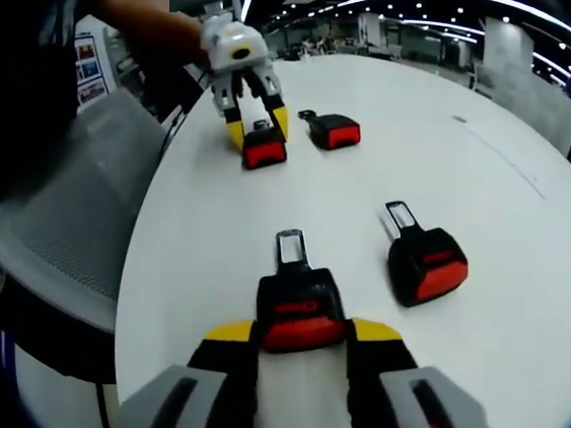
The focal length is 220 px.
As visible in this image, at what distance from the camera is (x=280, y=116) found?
0.274m

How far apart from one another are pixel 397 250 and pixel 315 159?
15.4 cm

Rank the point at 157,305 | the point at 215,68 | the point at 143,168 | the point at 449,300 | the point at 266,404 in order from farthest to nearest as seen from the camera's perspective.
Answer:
the point at 143,168
the point at 215,68
the point at 157,305
the point at 449,300
the point at 266,404

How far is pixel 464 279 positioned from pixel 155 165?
468mm

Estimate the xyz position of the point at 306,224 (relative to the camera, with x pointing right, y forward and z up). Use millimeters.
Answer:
(18, 179, -9)

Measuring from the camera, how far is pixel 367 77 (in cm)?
59.0

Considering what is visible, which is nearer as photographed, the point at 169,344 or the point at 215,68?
the point at 169,344

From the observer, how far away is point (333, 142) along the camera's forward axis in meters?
0.242

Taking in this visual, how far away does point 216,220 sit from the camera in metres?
0.202

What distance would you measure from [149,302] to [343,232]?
0.178 meters

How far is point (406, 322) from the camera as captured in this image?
0.108 metres

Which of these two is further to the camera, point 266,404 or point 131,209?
point 131,209

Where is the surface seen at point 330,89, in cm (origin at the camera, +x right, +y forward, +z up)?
(11.2, 48.1, 32.6)

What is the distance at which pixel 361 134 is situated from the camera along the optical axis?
0.913 ft

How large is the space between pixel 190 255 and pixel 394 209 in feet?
0.615

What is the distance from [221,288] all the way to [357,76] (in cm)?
76.9

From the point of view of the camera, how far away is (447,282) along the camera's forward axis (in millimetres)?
97

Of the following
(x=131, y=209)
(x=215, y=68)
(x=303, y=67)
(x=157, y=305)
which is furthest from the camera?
(x=303, y=67)

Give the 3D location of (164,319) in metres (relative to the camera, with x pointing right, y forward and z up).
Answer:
(-0.098, 0.135, -0.082)

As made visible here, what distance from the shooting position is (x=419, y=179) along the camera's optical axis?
7.79 inches

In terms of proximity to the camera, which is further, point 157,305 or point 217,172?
point 217,172

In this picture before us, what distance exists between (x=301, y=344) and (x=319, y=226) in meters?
0.099

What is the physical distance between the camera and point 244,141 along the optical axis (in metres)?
0.244
